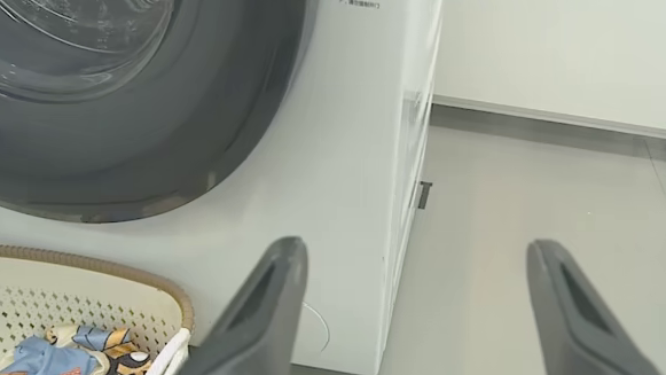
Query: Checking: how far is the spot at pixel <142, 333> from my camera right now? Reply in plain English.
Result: In camera coordinates, the spot at pixel <142, 333> has a depth of 57.9 cm.
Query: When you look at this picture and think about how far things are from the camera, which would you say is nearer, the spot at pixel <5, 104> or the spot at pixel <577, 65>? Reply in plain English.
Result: Between the spot at pixel <5, 104> and the spot at pixel <577, 65>, the one closer to the camera is the spot at pixel <5, 104>.
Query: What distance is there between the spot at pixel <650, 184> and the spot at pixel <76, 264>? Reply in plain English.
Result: As the crow flies, the spot at pixel <650, 184> to the spot at pixel <76, 264> is 90.6 cm.
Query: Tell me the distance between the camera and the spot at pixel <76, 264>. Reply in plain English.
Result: The camera's distance to the spot at pixel <76, 264> comes out to 56.3 cm.
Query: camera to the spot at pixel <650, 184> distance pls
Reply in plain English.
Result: The spot at pixel <650, 184> lies at roughly 96.0 cm from the camera.
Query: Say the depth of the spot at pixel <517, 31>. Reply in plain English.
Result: From where the picture was taken, the spot at pixel <517, 31> is about 93.8 cm away.
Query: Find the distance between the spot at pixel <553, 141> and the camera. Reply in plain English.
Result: The spot at pixel <553, 141> sits 106.7 cm from the camera.
